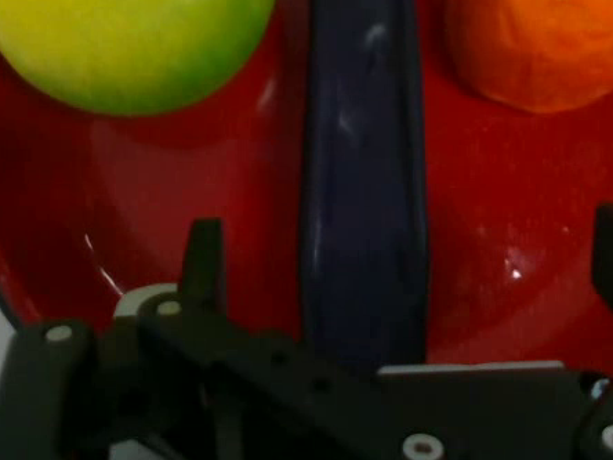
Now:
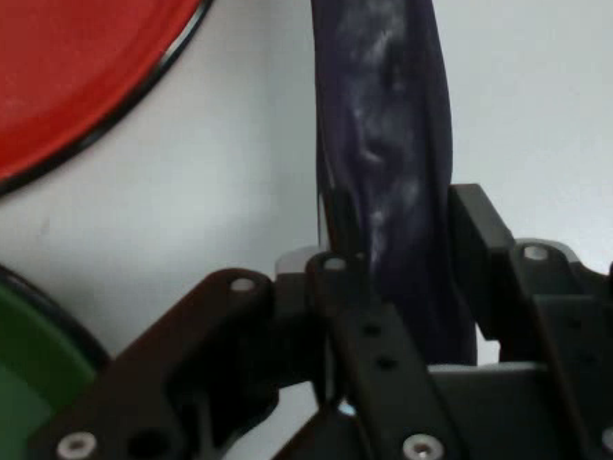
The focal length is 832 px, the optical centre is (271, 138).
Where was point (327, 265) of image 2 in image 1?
on the gripper
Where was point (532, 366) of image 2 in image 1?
on the gripper
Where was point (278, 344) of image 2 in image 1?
moved
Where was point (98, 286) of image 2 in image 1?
out of view
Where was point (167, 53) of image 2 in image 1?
out of view
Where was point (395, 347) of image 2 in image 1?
on the gripper
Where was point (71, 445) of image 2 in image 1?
on the gripper
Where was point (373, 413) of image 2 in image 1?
on the gripper
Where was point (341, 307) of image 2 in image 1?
on the gripper
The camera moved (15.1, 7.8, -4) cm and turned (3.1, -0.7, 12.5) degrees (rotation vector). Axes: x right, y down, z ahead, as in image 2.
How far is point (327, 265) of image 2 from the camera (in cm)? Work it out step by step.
Same point in image 1: it moves with the camera, so can't triangulate
Estimated depth ≈ 14.8 cm
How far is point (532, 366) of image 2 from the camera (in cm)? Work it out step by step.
Same point in image 1: it moves with the camera, so can't triangulate
Estimated depth ≈ 11.8 cm
